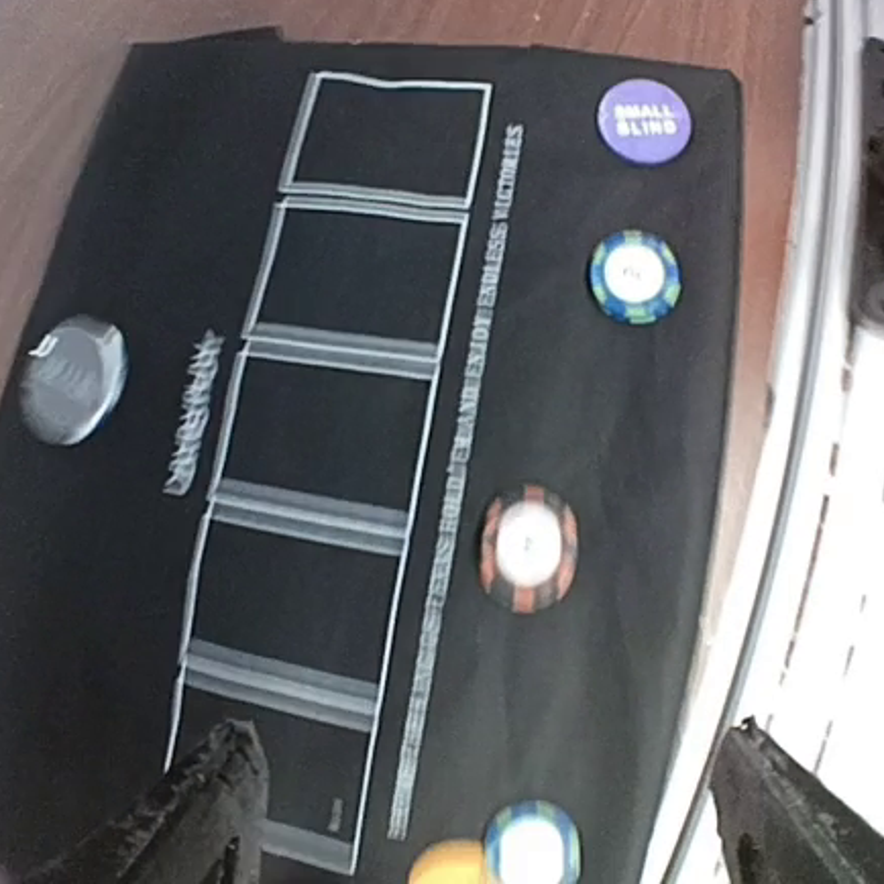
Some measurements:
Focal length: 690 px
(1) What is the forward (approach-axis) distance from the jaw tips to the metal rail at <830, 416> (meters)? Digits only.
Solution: 0.201
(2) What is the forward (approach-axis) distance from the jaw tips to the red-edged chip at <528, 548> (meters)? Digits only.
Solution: 0.171
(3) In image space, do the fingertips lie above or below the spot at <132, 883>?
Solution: above
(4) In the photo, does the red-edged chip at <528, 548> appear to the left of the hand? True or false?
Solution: false
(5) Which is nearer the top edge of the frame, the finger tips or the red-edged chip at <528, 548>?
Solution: the red-edged chip at <528, 548>
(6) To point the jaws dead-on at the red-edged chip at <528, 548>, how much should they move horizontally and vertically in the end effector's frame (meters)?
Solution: right: 0.016, down: 0.083
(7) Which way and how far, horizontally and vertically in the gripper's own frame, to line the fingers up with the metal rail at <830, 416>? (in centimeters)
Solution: right: 15.6, down: 3.6
